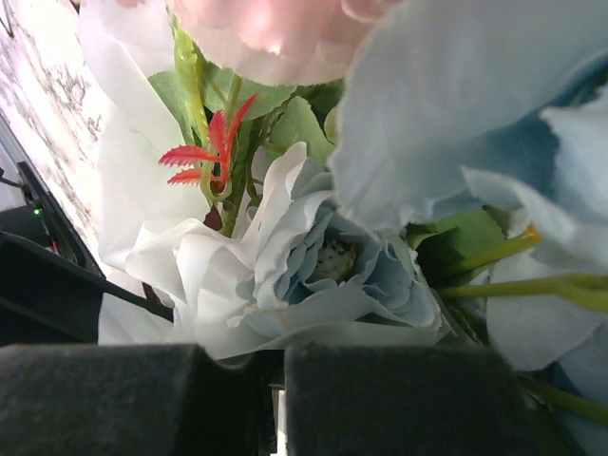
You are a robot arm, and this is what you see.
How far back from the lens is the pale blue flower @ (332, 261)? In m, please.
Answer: Roughly 0.09 m from the viewpoint.
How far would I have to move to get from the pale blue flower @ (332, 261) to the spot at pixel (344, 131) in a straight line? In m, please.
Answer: About 0.04 m.
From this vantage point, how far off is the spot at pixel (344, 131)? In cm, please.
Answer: The depth is 5 cm.
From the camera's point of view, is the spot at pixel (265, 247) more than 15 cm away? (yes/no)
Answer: no
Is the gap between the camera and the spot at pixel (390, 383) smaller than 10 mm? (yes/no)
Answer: no
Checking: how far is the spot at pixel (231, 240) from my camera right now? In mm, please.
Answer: Maybe 88 mm.
